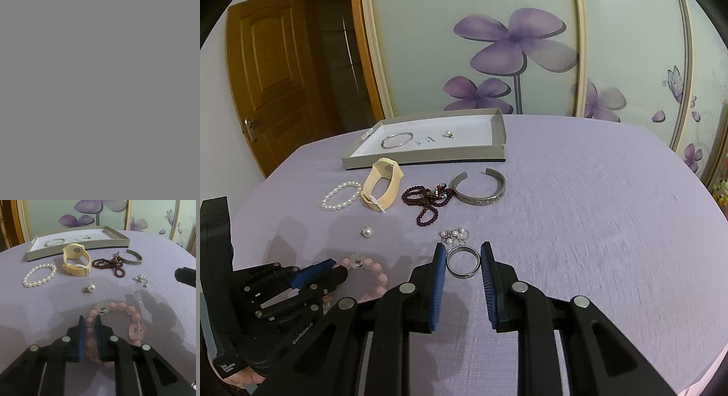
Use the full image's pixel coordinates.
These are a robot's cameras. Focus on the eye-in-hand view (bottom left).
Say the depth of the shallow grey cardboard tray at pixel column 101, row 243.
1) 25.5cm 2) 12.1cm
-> 1
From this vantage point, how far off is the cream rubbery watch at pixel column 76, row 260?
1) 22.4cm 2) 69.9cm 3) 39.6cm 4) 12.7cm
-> 1
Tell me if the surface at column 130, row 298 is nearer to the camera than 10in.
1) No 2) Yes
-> 2
